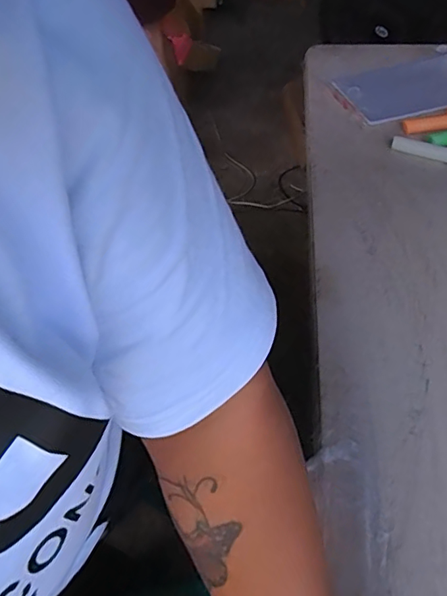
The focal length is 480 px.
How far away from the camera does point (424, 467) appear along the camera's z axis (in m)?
0.43

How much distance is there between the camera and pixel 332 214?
619 millimetres

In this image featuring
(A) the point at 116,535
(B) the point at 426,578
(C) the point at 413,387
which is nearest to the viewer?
(B) the point at 426,578

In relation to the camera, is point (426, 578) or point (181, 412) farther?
point (426, 578)

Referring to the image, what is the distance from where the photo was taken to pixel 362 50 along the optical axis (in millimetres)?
904

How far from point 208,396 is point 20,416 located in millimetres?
95

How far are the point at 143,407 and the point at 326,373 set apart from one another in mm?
305

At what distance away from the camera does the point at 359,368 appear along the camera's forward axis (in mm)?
495

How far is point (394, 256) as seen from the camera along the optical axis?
57.2 centimetres

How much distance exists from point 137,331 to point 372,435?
0.33 meters

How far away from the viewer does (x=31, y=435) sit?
0.16 meters

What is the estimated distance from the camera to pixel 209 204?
0.697 feet

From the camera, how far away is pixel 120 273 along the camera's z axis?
172 mm

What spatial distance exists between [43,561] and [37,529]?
0.02 m

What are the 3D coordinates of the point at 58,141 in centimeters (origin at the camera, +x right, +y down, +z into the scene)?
(-4.6, -4.5, 13.5)

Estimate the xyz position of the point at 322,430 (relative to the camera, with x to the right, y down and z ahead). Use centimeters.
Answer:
(9.6, 12.2, 46.5)

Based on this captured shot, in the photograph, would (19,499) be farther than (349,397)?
No

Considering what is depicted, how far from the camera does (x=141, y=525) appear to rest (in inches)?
40.69

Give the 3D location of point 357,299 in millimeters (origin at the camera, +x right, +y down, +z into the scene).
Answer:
(156, 0, 543)

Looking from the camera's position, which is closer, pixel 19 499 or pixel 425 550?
pixel 19 499

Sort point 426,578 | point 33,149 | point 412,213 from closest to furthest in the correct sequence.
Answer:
point 33,149 < point 426,578 < point 412,213

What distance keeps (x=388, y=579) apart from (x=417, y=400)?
15.0cm

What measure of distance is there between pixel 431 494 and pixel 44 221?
0.41 m
